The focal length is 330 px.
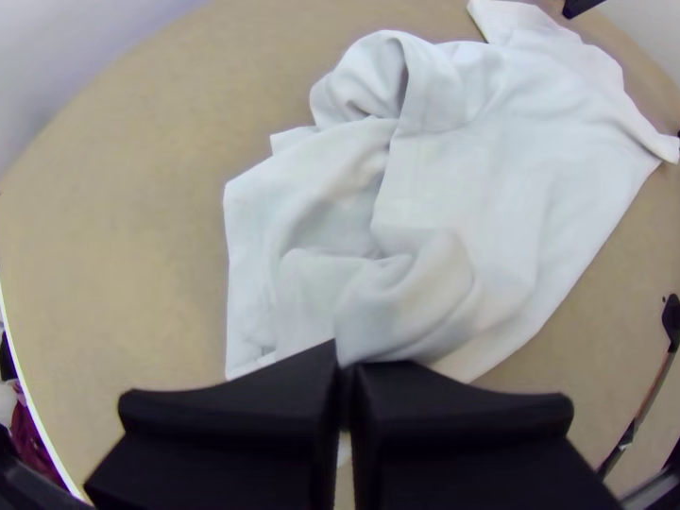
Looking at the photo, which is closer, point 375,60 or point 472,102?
point 375,60

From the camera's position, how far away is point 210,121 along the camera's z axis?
11.40 inches

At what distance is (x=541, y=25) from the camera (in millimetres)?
313

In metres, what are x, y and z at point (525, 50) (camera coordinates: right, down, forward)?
(0.230, -0.257, 0.298)

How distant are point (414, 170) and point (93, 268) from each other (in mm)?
300

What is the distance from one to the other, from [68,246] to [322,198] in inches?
11.06

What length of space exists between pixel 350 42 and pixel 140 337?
372mm

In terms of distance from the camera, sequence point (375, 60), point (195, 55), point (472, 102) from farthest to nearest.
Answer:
point (195, 55), point (472, 102), point (375, 60)

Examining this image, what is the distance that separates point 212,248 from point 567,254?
0.962ft

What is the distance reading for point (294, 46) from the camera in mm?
320

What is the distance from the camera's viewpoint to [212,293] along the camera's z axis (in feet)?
0.783

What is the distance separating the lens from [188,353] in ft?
0.739

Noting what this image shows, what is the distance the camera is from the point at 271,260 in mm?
215

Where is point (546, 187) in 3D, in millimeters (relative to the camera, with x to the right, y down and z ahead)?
(180, -60, 240)

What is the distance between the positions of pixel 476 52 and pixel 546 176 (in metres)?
0.144

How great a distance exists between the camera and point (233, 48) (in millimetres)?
326

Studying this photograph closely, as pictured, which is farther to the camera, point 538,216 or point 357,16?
point 357,16

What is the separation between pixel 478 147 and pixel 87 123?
0.459 metres

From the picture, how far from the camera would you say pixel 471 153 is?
0.776 ft

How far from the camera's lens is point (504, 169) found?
24.2 cm

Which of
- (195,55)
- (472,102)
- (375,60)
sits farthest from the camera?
(195,55)

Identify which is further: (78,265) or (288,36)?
(288,36)

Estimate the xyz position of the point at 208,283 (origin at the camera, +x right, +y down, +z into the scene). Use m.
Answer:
(-0.103, 0.022, 0.241)
